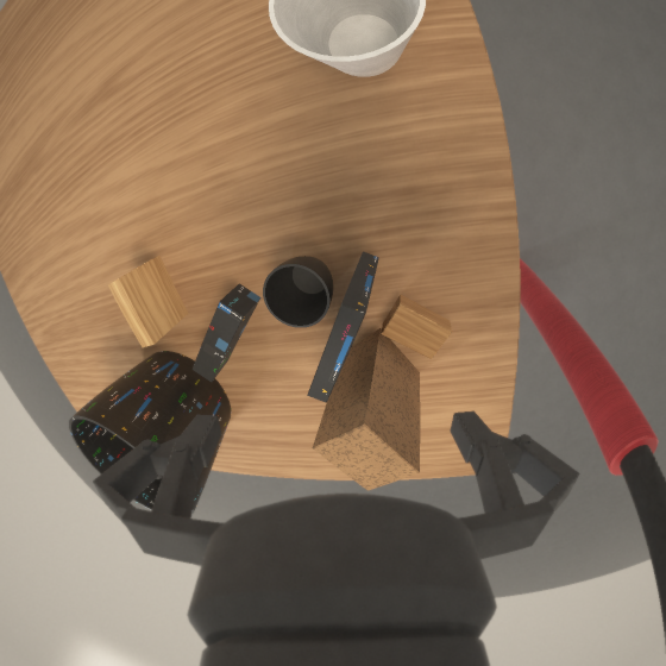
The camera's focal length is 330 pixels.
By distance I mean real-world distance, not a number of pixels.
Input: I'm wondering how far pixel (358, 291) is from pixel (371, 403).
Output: About 78mm
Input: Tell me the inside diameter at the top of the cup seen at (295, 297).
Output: About 51mm
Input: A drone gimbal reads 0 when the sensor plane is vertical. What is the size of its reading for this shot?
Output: About 57°
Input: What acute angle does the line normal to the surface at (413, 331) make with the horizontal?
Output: About 90°
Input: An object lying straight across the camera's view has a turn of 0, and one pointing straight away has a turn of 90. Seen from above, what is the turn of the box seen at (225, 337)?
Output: About 58°
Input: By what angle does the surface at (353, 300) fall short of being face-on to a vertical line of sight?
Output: About 90°
